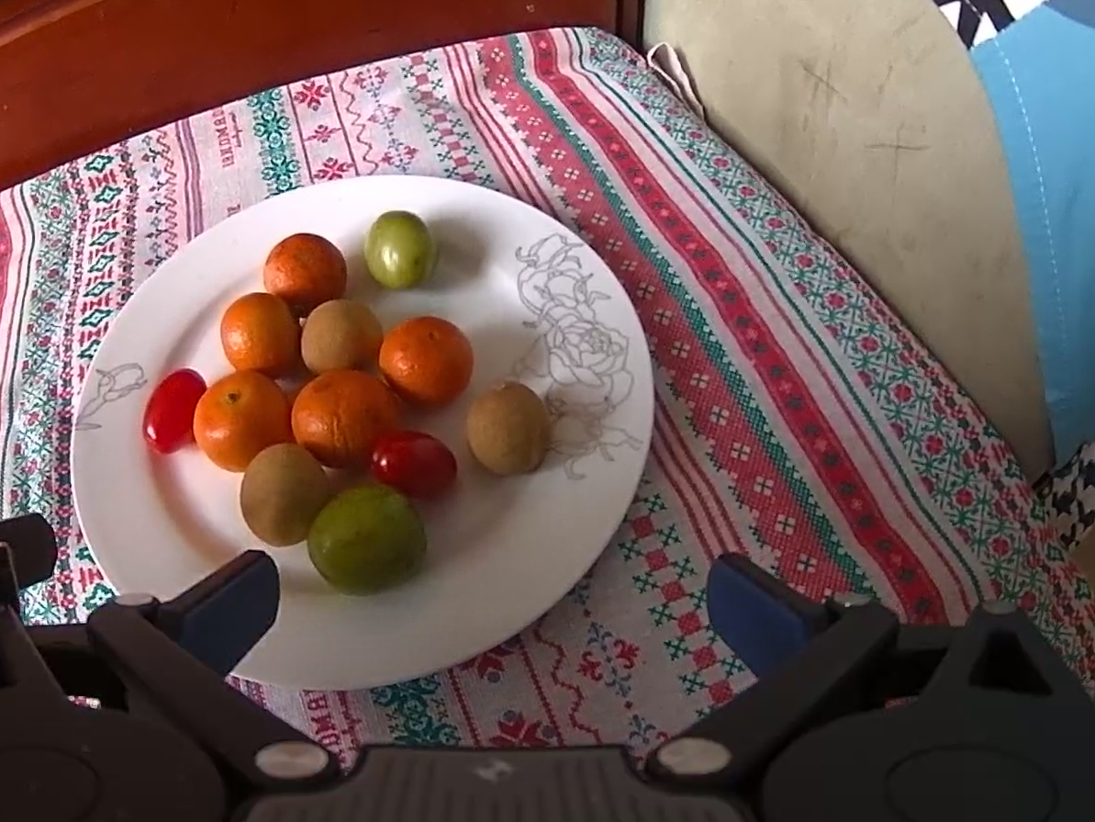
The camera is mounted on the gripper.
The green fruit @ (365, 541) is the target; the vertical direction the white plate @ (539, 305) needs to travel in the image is down.
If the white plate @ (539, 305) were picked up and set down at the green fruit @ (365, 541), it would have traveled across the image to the left.
